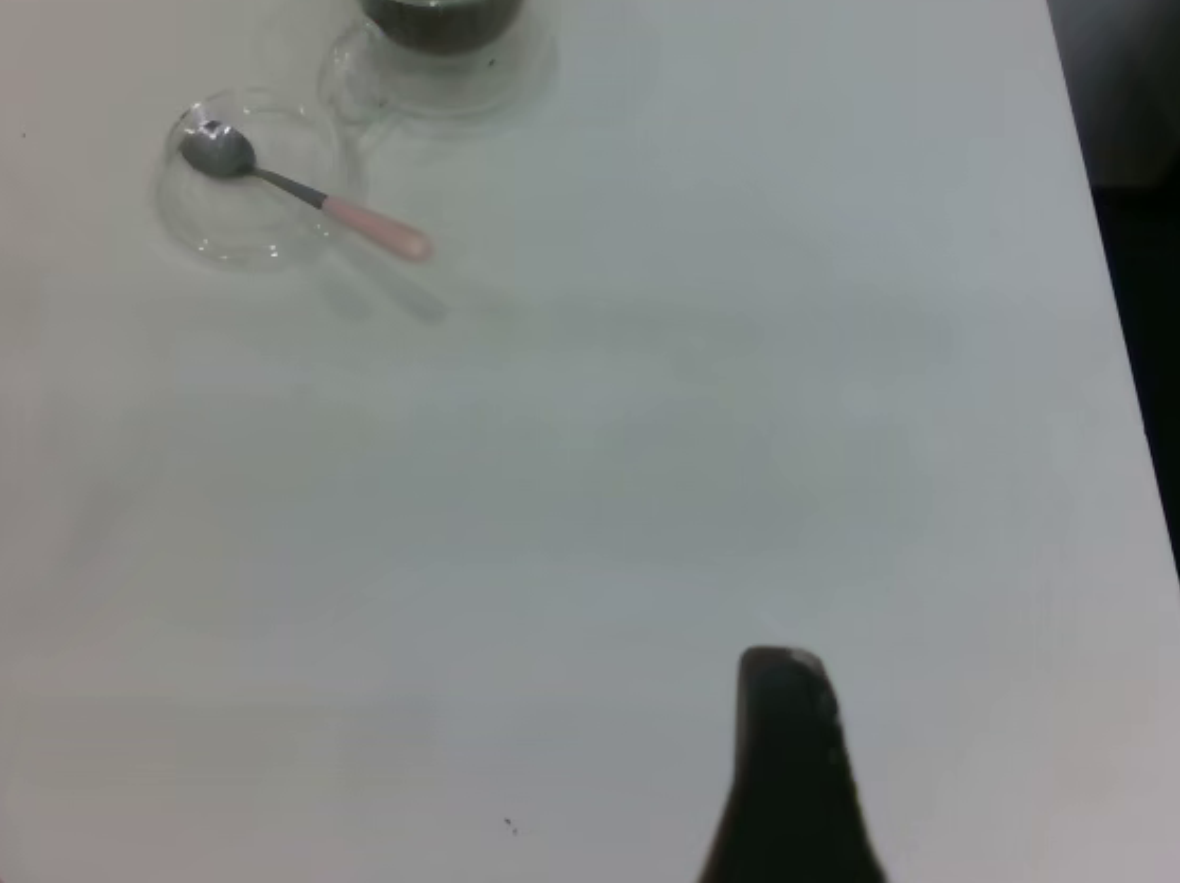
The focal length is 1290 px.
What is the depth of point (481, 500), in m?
0.486
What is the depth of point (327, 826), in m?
0.429
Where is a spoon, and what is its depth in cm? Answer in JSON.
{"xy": [217, 151], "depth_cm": 55.3}
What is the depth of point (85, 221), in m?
0.537
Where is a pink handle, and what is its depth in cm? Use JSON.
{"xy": [405, 242], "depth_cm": 53.8}
